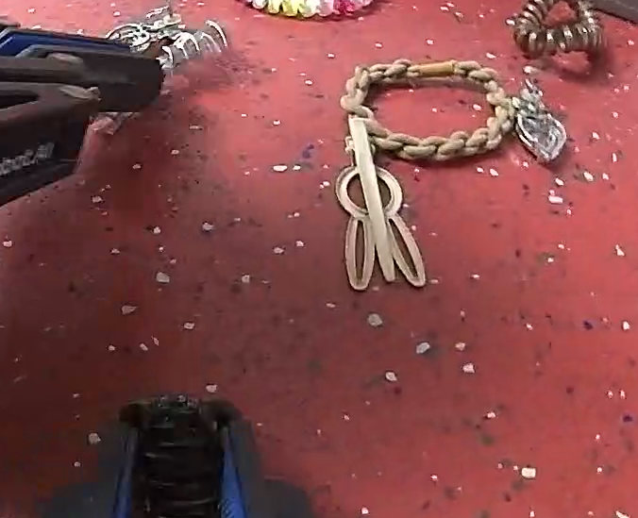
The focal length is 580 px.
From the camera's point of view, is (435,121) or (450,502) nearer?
(450,502)

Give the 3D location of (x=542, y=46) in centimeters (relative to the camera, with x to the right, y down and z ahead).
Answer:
(9.2, -8.2, 20.8)

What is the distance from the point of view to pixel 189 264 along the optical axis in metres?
0.154

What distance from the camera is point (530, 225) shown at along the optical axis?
171 millimetres

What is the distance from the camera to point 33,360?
135mm

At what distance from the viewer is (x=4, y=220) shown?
6.26 inches

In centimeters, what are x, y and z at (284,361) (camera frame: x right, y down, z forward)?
(-0.8, 2.5, 14.1)

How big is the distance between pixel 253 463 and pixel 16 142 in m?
0.071

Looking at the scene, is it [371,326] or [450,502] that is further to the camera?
[371,326]

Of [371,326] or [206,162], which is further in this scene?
[206,162]

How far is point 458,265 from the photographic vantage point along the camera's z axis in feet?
0.526

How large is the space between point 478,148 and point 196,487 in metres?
0.134

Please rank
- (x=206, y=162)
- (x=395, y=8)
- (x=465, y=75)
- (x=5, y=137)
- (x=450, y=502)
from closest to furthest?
(x=5, y=137) → (x=450, y=502) → (x=206, y=162) → (x=465, y=75) → (x=395, y=8)

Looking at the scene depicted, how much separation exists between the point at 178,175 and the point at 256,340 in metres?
0.060

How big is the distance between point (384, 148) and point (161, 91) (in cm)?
8.0

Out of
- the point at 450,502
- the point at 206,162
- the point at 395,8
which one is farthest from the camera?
the point at 395,8

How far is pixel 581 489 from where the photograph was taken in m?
0.127

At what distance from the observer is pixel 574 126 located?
19.9cm

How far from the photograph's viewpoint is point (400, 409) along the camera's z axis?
136 mm

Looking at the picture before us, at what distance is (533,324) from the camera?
15.2 centimetres

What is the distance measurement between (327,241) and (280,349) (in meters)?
0.035

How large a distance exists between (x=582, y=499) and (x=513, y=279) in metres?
0.063

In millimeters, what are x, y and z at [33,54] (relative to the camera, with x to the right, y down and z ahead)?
(-71, -55, 131)
